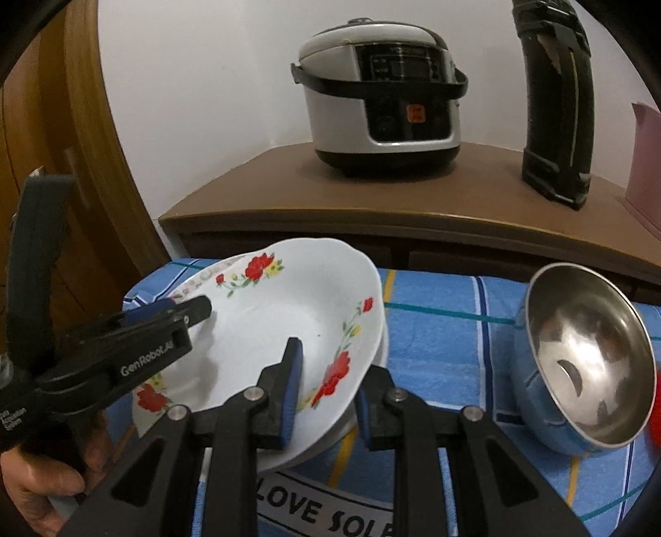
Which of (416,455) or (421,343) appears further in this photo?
(421,343)

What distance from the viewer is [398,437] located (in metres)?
0.063

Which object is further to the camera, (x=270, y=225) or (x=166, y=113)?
(x=166, y=113)

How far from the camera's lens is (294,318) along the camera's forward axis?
0.542ft

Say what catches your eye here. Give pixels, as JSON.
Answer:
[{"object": "steel bowl", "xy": [586, 364]}]

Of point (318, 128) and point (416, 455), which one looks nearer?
point (416, 455)

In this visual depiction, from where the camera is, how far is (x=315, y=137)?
291mm

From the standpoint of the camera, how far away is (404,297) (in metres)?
0.194

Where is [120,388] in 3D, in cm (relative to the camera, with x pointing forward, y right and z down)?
(6.8, -7.8, 4.1)

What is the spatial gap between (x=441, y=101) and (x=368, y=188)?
5.42 inches

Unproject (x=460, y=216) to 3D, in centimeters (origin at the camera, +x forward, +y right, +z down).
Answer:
(19.3, 12.1, -5.8)

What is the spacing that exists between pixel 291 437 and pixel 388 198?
224 millimetres

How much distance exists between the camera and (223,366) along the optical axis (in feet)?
0.506

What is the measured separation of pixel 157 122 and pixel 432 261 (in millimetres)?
454

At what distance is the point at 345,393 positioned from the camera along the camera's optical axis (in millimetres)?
87

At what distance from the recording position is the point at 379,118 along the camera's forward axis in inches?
8.57

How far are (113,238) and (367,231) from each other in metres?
0.371

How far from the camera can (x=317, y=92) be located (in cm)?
22.5
